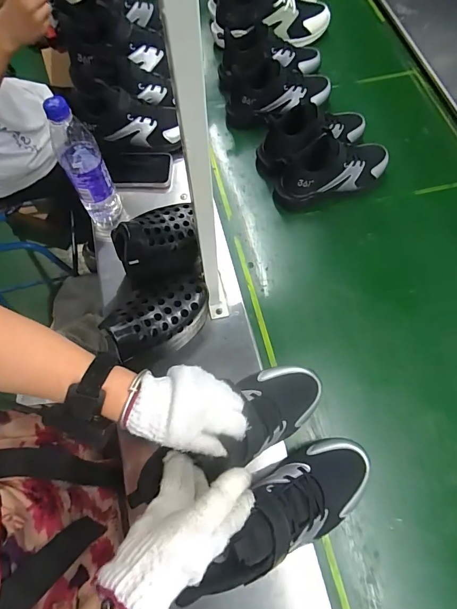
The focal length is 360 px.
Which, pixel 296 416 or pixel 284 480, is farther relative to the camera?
pixel 296 416

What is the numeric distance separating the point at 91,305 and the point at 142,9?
93.8cm

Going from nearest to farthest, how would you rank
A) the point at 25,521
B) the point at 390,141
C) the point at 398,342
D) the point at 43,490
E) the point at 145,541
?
the point at 145,541 → the point at 25,521 → the point at 43,490 → the point at 398,342 → the point at 390,141

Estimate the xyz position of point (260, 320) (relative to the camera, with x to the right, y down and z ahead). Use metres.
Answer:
(0.057, 0.028, 0.632)

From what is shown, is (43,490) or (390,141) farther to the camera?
(390,141)

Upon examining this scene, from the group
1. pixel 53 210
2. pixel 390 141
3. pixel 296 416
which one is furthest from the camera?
pixel 53 210

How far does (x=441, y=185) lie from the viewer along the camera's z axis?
0.720 metres

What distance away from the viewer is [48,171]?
35.23 inches

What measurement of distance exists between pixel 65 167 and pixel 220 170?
12.17 inches

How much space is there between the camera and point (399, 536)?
504 mm

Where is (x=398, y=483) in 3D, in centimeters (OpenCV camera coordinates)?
(25.4, 26.7, 53.1)

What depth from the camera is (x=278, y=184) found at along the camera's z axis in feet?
2.353

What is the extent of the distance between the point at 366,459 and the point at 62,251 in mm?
1379

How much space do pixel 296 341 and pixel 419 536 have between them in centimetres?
32.9

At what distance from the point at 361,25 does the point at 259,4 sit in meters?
0.278

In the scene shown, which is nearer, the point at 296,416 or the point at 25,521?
the point at 25,521

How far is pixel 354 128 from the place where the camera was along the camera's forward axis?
2.362 feet

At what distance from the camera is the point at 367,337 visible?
0.639 m

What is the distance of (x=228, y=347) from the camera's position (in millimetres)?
582

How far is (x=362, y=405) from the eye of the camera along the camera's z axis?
0.586 metres

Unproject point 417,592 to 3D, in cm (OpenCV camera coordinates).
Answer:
(25.4, 38.8, 47.9)

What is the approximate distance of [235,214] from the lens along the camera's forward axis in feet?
2.325

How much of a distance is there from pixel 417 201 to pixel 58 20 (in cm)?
82.5
